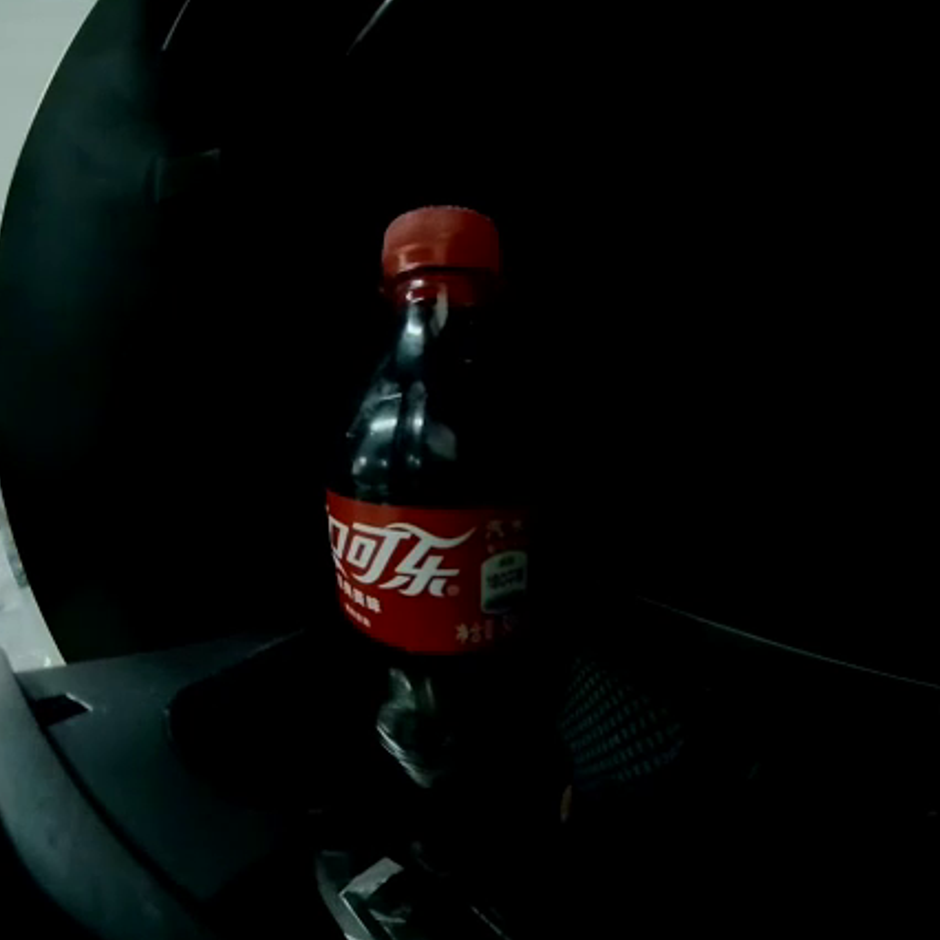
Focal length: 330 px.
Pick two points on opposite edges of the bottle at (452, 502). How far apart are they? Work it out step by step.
Physical span ≈ 4.6 cm
Edge pixels: (330, 511), (526, 498)
Span in pixels = √((526 − 330)² + (511 − 498)²) = 196 px
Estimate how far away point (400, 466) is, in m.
0.069
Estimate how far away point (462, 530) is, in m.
0.069
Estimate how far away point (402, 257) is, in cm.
7.3
